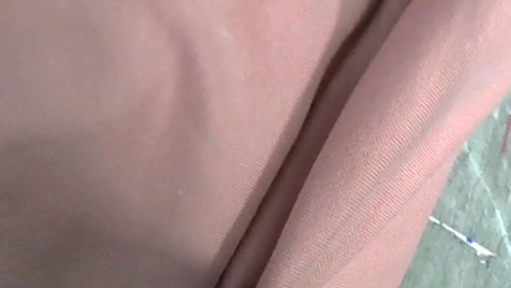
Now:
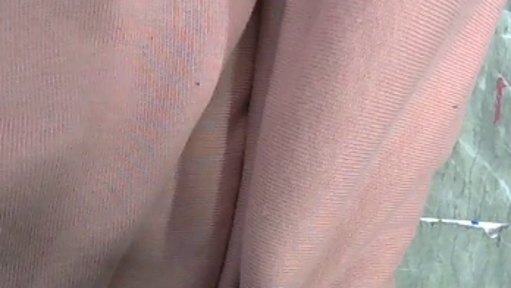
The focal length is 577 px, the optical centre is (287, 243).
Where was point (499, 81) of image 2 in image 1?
[510, 118]
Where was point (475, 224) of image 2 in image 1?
[469, 241]
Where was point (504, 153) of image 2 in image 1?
[504, 186]
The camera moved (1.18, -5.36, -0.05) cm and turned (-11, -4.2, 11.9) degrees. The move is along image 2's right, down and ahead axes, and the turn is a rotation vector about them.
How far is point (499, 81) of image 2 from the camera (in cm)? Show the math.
Match in image 1: (510, 118)
Lens distortion: small
Corrected for the turn = (510, 118) rotated by (11, 4.2, -11.9) degrees = (532, -64)
Parallax in y = -64 − 81 = -145 px
Pixels from centre = -64 − 243 = -307 px
Depth = (focal length × move down − pixels from centre × move ahead) ÷ parallax = (577 × (-5.36) − (-307) × (-0.05)) ÷ (-145) = (-3092.72 − 15.35) ÷ (-145) = -3108.07 ÷ (-145) = 21.4 cm
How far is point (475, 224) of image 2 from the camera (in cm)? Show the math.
Match in image 1: (469, 241)
Lens distortion: small
Corrected for the turn = (469, 241) rotated by (11, 4.2, -11.9) degrees = (506, 83)
Parallax in y = 83 − 224 = -141 px
Pixels from centre = 83 − 243 = -160 px
Depth = (focal length × move down − pixels from centre × move ahead) ÷ parallax = (577 × (-5.36) − (-160) × (-0.05)) ÷ (-141) = (-3092.72 − 8) ÷ (-141) = -3100.72 ÷ (-141) = 22.0 cm
